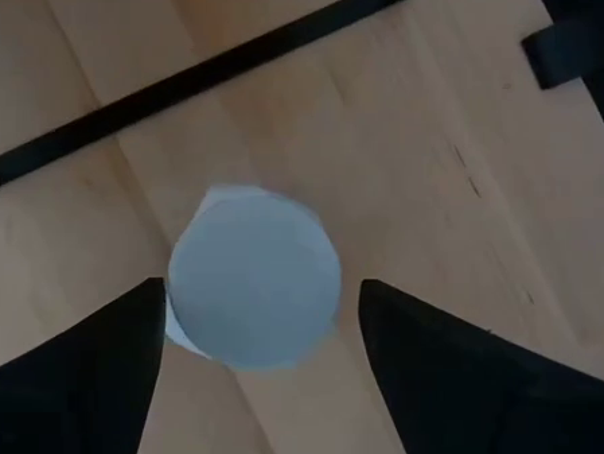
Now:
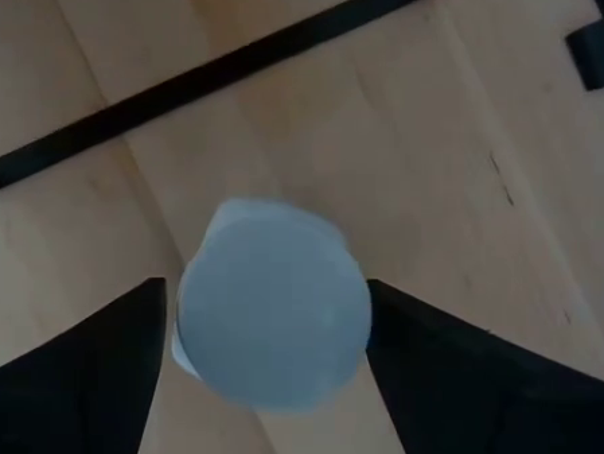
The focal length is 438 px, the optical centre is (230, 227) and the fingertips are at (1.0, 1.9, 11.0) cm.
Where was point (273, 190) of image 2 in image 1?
[257, 186]
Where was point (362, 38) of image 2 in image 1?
[336, 43]
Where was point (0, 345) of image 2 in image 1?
[4, 339]
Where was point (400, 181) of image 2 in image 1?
[374, 176]
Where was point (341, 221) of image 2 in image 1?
[321, 214]
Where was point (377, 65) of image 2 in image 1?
[350, 68]
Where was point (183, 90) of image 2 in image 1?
[170, 92]
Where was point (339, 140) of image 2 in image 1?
[317, 139]
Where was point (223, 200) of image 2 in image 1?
[208, 188]
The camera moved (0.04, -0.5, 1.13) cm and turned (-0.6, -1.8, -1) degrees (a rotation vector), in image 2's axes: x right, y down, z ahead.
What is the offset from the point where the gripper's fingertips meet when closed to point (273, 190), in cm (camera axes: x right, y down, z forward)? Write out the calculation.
In image 1: (257, 186)
Lens distortion: small
With the camera's turn undone = (257, 186) rotated by (0.6, 1.8, 1) degrees = (272, 182)
Parallax in y = 182 − 190 = -8 px, too small to triangulate
Estimated depth ≈ 17.3 cm
Right of the camera = (x − centre x) × depth ÷ focal length = (273 − 230) × 17.3 ÷ 438 = 1.7 cm
Down from the camera = (y − centre y) × depth ÷ focal length = (190 − 227) × 17.3 ÷ 438 = -1.5 cm
Offset = (right, down, depth) − fingertips = (1.7, -1.5, 17.3) − (1.0, 1.9, 11.0) = (0.7, -3.4, 6.3) cm
Would closing now pinch that exact spot? no
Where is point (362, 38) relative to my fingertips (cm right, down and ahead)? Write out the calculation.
In image 1: (336, 43)
Lens distortion: small
With the camera's turn undone = (336, 43) rotated by (0.6, 1.8, 1) degrees = (354, 38)
Parallax in x = 354 − 362 = -8 px, too small to triangulate
Estimated depth ≈ 17.5 cm
Right of the camera = (x − centre x) × depth ÷ focal length = (362 − 230) × 17.5 ÷ 438 = 5.3 cm
Down from the camera = (y − centre y) × depth ÷ focal length = (38 − 227) × 17.5 ÷ 438 = -7.6 cm
Offset = (right, down, depth) − fingertips = (5.3, -7.6, 17.5) − (1.0, 1.9, 11.0) = (4.3, -9.5, 6.5) cm
Would closing now pinch that exact spot? no
